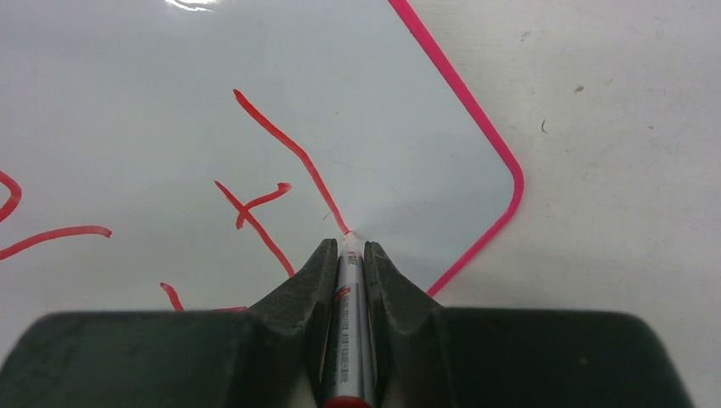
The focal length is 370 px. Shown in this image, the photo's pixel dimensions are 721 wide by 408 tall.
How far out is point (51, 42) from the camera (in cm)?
12.0

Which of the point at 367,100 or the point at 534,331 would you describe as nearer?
the point at 534,331

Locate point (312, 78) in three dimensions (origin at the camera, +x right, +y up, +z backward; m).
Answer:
(-0.017, 0.048, -0.142)

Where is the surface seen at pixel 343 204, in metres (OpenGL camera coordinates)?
(-0.006, 0.000, -0.168)

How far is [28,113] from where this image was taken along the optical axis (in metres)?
0.123

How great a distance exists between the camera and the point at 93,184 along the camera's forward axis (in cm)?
13.7

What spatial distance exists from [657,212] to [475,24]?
151 mm

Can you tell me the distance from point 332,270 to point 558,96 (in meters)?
0.182

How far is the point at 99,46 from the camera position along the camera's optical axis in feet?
0.406

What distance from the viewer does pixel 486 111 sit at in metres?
0.225

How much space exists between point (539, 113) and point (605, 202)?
0.206 feet

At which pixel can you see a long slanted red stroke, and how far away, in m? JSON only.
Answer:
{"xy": [303, 153], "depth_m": 0.154}

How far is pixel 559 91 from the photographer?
0.215m

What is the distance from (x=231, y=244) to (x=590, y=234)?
191mm

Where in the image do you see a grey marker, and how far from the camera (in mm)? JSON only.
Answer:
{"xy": [347, 314], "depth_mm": 97}

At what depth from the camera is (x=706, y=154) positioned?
0.194 meters

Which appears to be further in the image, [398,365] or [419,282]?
[419,282]

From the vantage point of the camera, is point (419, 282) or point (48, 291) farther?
point (419, 282)

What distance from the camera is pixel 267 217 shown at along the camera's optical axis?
0.527ft
